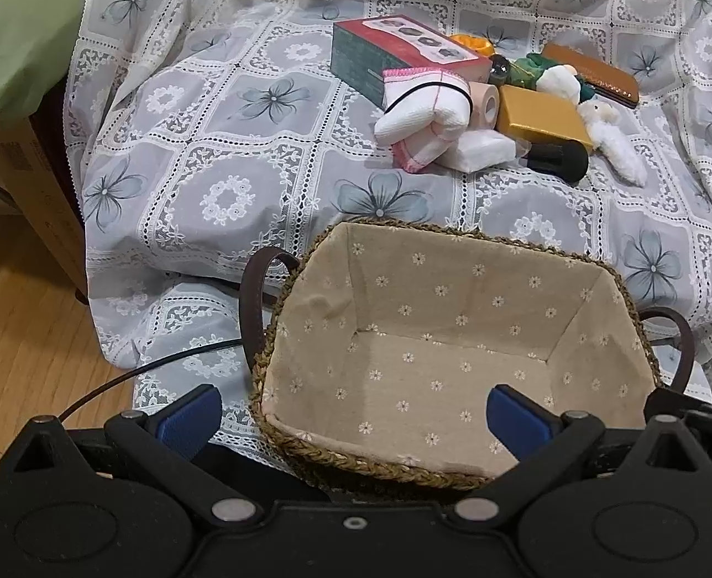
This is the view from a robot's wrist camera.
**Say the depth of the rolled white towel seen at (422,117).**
about 28 centimetres

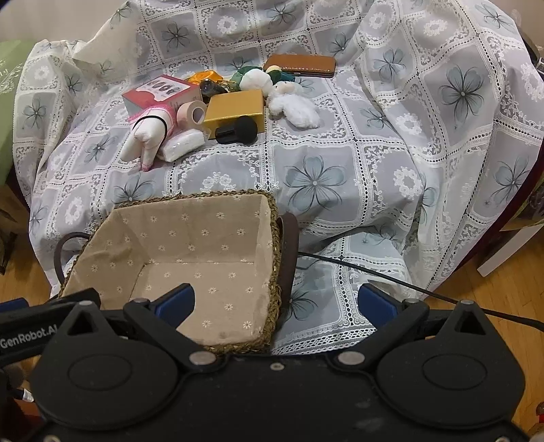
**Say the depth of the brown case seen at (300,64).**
about 47 centimetres

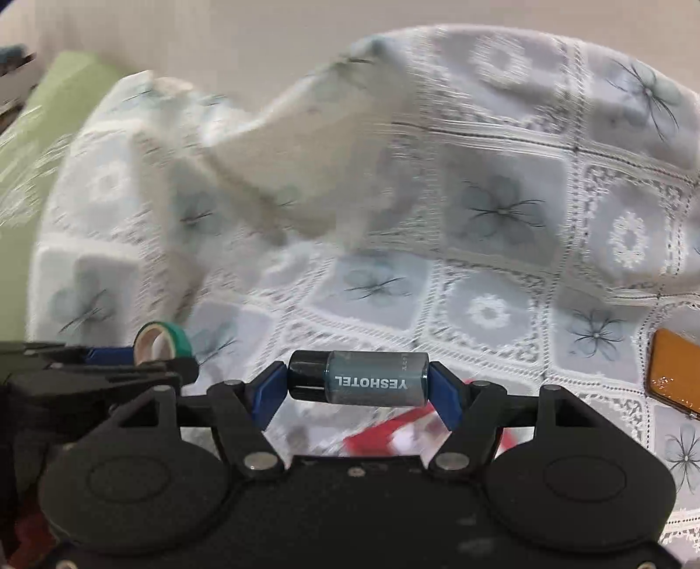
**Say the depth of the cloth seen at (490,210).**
about 24 centimetres

